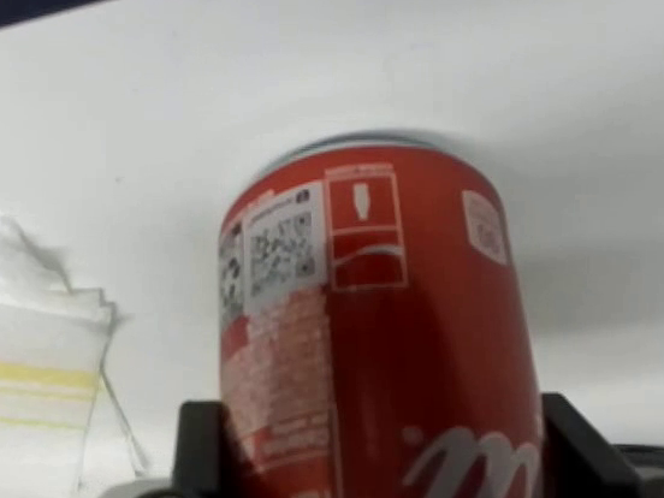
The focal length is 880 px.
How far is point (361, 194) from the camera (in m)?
0.147
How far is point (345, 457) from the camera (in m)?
0.130
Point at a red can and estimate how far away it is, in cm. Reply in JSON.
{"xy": [380, 389], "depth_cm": 13.3}
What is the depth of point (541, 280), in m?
0.195
